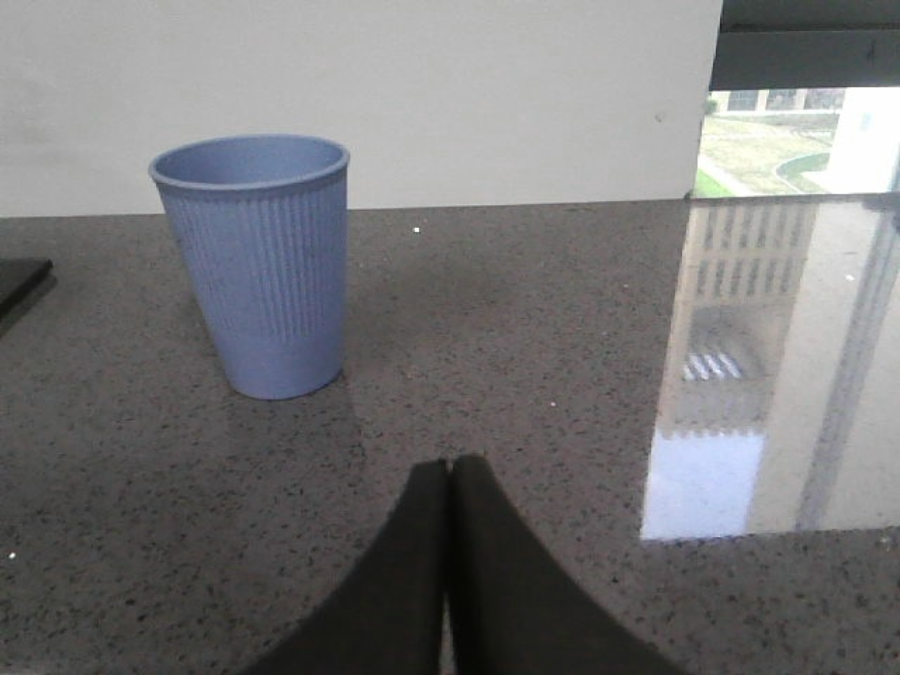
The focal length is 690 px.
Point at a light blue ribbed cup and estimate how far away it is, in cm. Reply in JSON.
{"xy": [255, 204], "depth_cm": 26.1}
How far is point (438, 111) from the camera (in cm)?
51.8
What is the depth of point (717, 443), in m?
0.29
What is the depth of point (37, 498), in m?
0.27
